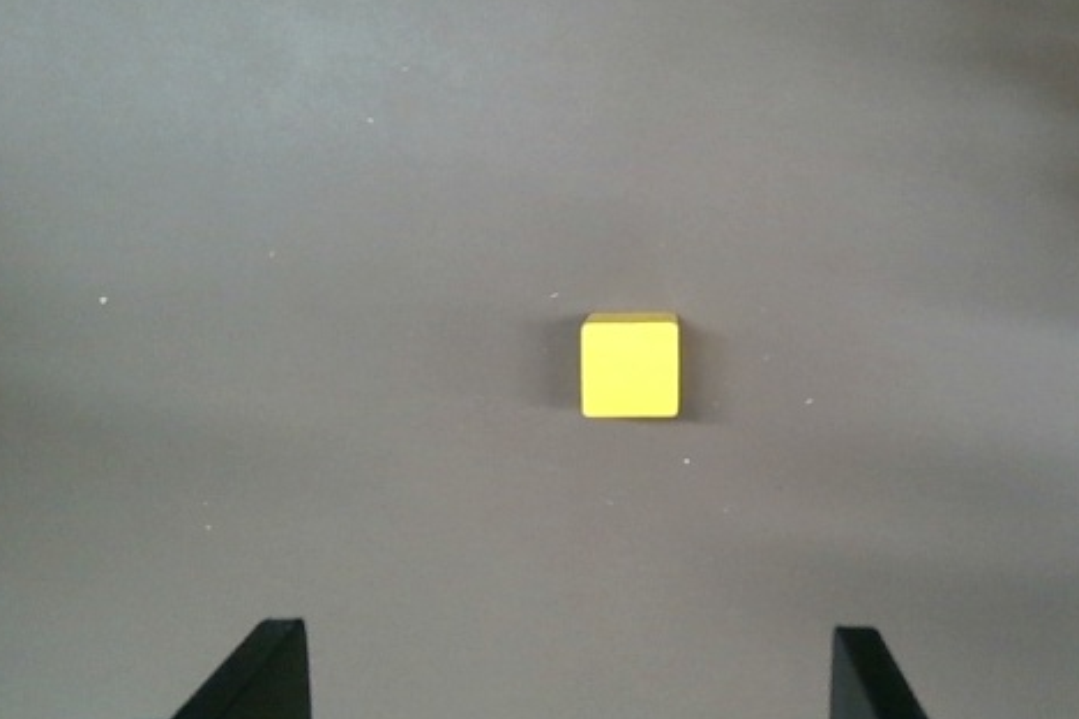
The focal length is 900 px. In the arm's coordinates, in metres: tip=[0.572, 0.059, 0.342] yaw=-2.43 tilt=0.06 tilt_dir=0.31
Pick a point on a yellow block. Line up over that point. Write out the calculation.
Yellow block: at (628, 349)
Where the gripper would land: (643, 385)
Error right in the picture ≈ -0.008 m
Error up in the picture ≈ 0.019 m
Picture right, in the arm's axes = (cos(yaw), sin(yaw)) = (cos(-2.43), sin(-2.43)) = (-0.757, -0.653)
Picture up, in the arm's axes = (-sin(yaw), cos(yaw)) = (0.653, -0.757)
Move = error right · picture right + error up · picture up = -0.008 · (-0.757, -0.653) + 0.019 · (0.653, -0.757) = (0.018, -0.009) m
New position = tip + move = (0.572, 0.059) + (0.018, -0.009) = (0.590, 0.050) m
Length of the move = √(0.018² + (-0.009)²) = 0.02012 m
Lined up already (within 0.02 m)? 0.02012 ≥ 0.02, so no
